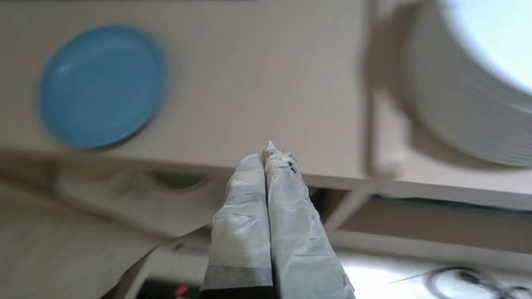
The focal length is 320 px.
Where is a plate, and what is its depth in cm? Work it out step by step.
Position in the image: (101, 84)
Opposite edges: (41, 120), (163, 53)
Apparent span = sqrt((163 - 41)^2 + (120 - 53)^2) = 139 px
Real span ≈ 19.7 cm
Distance from the camera = focal length * real span / apparent span = 320 * 19.7 / 139 = 45.4 cm
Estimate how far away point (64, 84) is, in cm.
47.7
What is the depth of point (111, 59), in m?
0.477
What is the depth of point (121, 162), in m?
0.439
